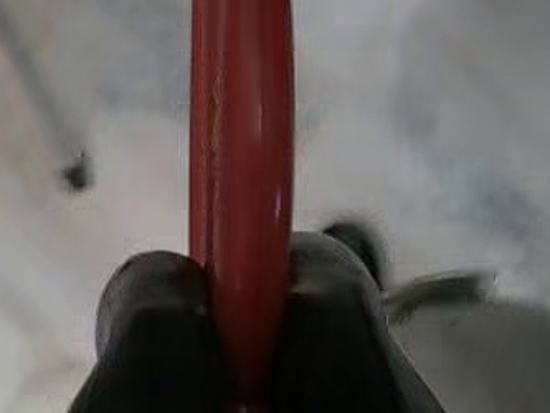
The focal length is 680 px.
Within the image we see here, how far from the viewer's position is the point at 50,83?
0.591 meters

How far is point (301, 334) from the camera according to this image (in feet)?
0.222

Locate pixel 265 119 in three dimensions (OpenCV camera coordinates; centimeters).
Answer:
(-0.1, -0.9, 6.9)

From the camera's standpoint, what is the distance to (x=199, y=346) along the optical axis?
2.58 inches

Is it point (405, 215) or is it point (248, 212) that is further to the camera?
point (405, 215)

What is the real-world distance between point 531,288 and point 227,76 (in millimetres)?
590

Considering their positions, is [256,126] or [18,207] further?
[18,207]

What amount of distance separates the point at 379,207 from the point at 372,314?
1.764 ft

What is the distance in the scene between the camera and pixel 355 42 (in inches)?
23.50

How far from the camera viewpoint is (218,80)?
0.071 m

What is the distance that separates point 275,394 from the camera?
0.221 ft

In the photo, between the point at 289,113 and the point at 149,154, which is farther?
the point at 149,154

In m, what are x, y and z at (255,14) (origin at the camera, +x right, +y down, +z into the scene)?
(-0.002, -0.019, 0.069)

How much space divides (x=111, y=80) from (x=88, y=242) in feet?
0.488

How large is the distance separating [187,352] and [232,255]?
0.46 inches

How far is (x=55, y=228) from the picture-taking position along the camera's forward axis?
0.601 metres

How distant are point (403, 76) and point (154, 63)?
0.711 ft

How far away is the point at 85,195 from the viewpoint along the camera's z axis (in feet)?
1.966

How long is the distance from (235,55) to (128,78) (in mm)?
549

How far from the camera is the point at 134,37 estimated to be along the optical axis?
1.946 ft

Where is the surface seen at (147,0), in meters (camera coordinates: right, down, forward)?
(-0.113, -0.182, 0.592)
